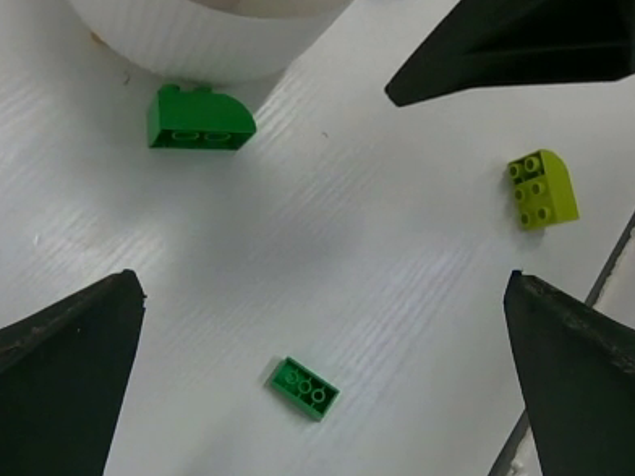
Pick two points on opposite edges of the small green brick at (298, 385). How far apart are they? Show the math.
Actual size ≈ 3.3 cm
Endpoints: (275, 370), (329, 406)
Size in the image = √((329 − 275)² + (406 − 370)²) = 65 px
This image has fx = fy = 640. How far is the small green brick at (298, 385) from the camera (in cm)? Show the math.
Distance from the camera = focal length × actual size / size in the image = 640 × 3.3 / 65 = 32.5 cm
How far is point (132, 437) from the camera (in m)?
0.28
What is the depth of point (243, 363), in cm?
31.5
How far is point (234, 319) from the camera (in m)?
0.32
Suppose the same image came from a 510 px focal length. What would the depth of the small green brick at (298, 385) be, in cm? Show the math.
Distance from the camera = focal length × actual size / size in the image = 510 × 3.3 / 65 = 25.9 cm
